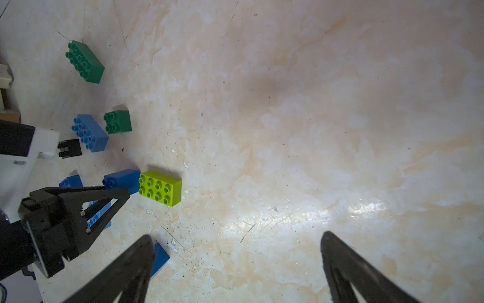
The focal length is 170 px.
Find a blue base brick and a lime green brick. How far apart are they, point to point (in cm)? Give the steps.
Blue base brick: at (125, 179), depth ~ 26.1 cm
Lime green brick: at (160, 187), depth ~ 24.0 cm
Gap across the image ~ 6.4 cm
Depth gap = 26.1 - 24.0 = 2.1 cm
Total distance = sqrt(gap across the image**2 + depth gap**2) = sqrt(6.4**2 + 2.1**2) = 6.7 cm
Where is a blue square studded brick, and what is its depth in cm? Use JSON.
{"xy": [91, 135], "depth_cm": 29.6}
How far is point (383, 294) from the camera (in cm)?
5.7
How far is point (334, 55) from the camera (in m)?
0.163
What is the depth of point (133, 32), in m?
0.257
